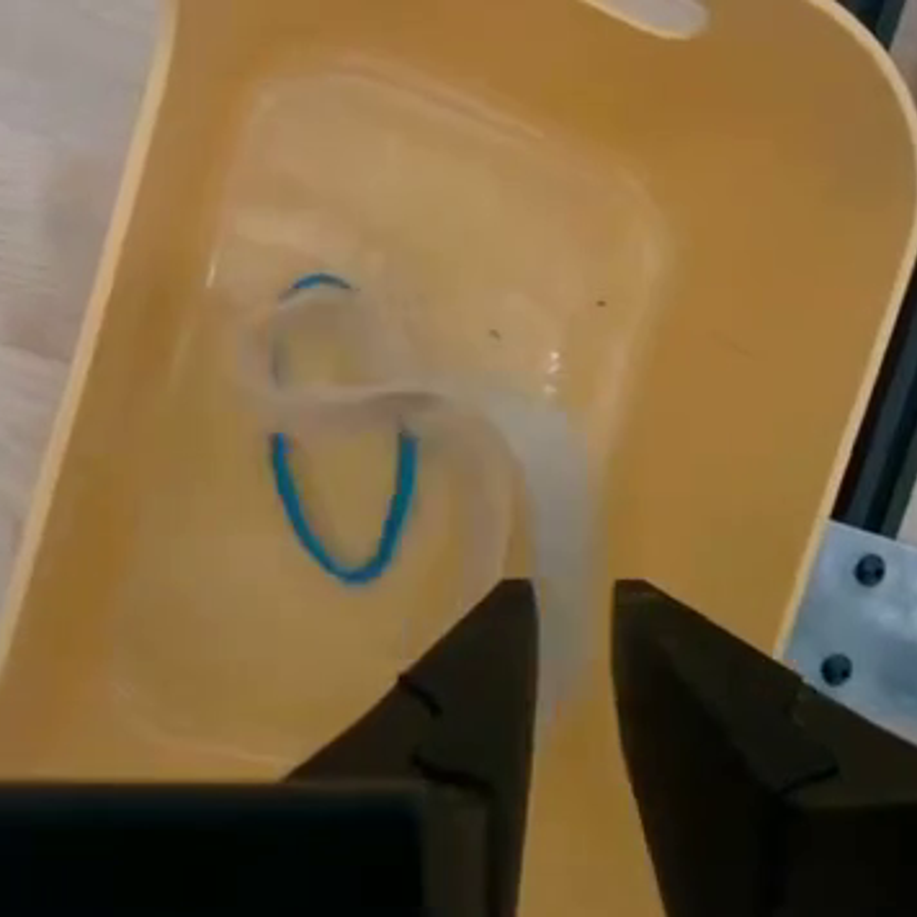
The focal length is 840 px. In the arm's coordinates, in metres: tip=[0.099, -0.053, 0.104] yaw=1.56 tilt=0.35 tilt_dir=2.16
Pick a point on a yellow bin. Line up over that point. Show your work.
Yellow bin: pixel (671, 179)
Spot straight below the gripper: (405, 473)
Offset right in the picture ≈ 0.064 m
Offset up in the picture ≈ 0.074 m
Picture right, in the arm's axes = (cos(yaw), sin(yaw)) = (cos(1.56), sin(1.56)) = (0.011, 1.000)
Picture up, in the arm's axes = (-sin(yaw), cos(yaw)) = (-1.000, 0.011)
Move = offset right × picture right + offset up × picture up = 0.064 × (0.011, 1.000) + 0.074 × (-1.000, 0.011) = (-0.073, 0.065) m
Target = tip + move = (0.099, -0.053) + (-0.073, 0.065) = (0.026, 0.012) m
Distance to move = √((-0.073)² + 0.065²) = 0.098 m
Lined up before the move (within 0.02 m)? 0.098 ≥ 0.02, so no
